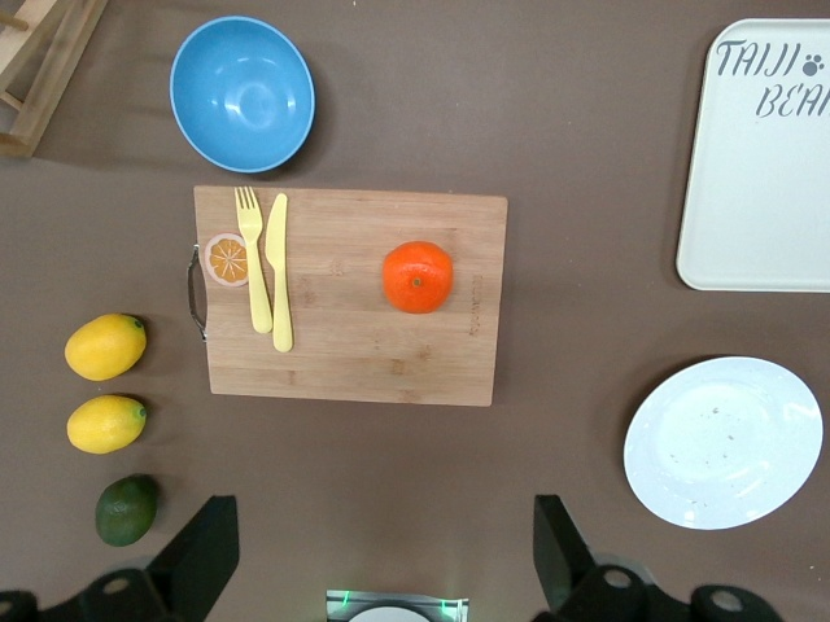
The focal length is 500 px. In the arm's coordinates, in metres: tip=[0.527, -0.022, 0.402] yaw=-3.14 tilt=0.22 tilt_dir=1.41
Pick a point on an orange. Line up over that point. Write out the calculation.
Orange: pixel (419, 266)
Spot straight below the gripper: (420, 276)
Gap right in the picture ≈ 0.000 m
Gap up in the picture ≈ 0.010 m
Picture right, in the arm's axes = (cos(yaw), sin(yaw)) = (cos(-3.14), sin(-3.14)) = (-1.000, -0.002)
Picture up, in the arm's axes = (-sin(yaw), cos(yaw)) = (0.002, -1.000)
Move = gap right × picture right + gap up × picture up = 0.000 × (-1.000, -0.002) + 0.010 × (0.002, -1.000) = (0.000, -0.010) m
Goal = tip + move = (0.527, -0.022) + (0.000, -0.010) = (0.527, -0.032) m
Distance to move = √(0.000² + (-0.010)²) = 0.010 m
Lined up to begin with (within 0.02 m)? 0.010 < 0.02, so yes
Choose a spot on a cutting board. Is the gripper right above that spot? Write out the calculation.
Cutting board: pixel (361, 350)
Spot straight below the gripper: (420, 276)
Gap right in the picture ≈ -0.069 m
Gap up in the picture ≈ -0.097 m
Picture right, in the arm's axes = (cos(yaw), sin(yaw)) = (cos(-3.14), sin(-3.14)) = (-1.000, -0.002)
Picture up, in the arm's axes = (-sin(yaw), cos(yaw)) = (0.002, -1.000)
Move = gap right × picture right + gap up × picture up = -0.069 × (-1.000, -0.002) + (-0.097) × (0.002, -1.000) = (0.069, 0.097) m
Goal = tip + move = (0.527, -0.022) + (0.069, 0.097) = (0.596, 0.075) m
Distance to move = √(0.069² + 0.097²) = 0.119 m
Lined up (within 0.02 m)? 0.119 ≥ 0.02, so no
